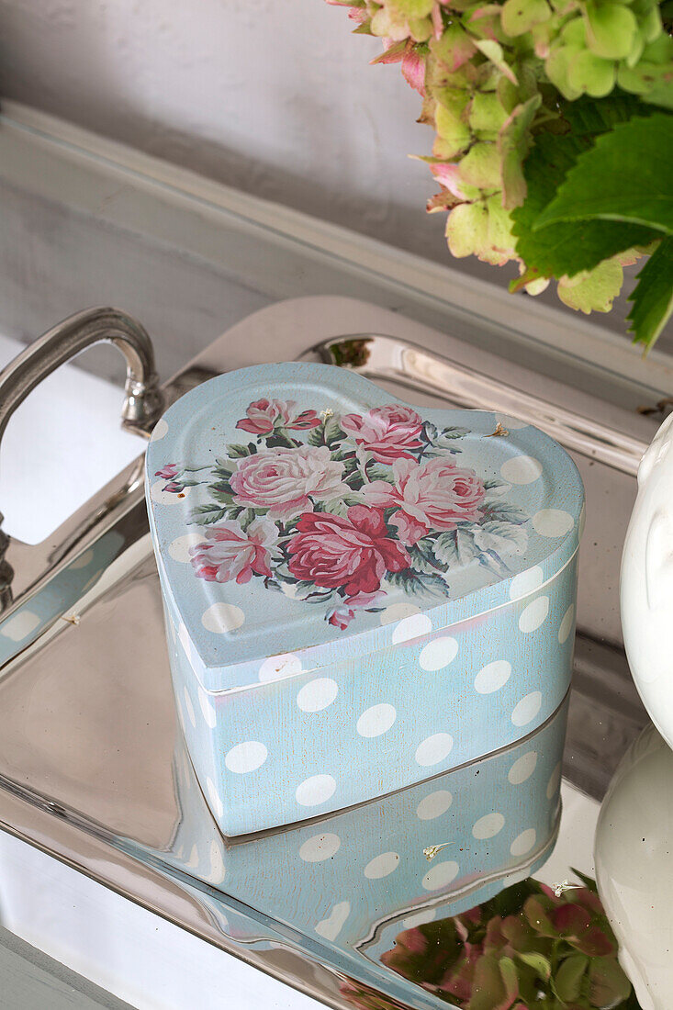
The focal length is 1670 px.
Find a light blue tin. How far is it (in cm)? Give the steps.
Location: (353, 586)
Opposite edges: (344, 372), (361, 800)
Size in the image = √((361 − 344)² + (800 − 372)²) = 428 px
Real size ≈ 17.1 cm
Distance from the camera = focal length × real size ÷ size in the image = 1670 × 17.1 ÷ 428 = 66.7 cm
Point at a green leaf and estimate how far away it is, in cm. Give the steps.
Location: (550, 179)
Opposite edges: (555, 275), (588, 100)
Size in the image = √((588 − 555)² + (275 − 100)²) = 178 px
Real size ≈ 5.9 cm
Distance from the camera = focal length × real size ÷ size in the image = 1670 × 5.9 ÷ 178 = 55.4 cm
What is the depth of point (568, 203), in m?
0.52
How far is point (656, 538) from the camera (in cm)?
61.4
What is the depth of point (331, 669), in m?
0.63
